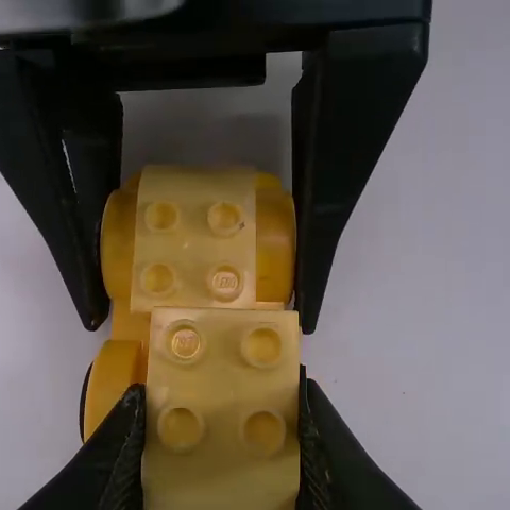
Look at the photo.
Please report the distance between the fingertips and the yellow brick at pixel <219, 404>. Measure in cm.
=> 1.2cm
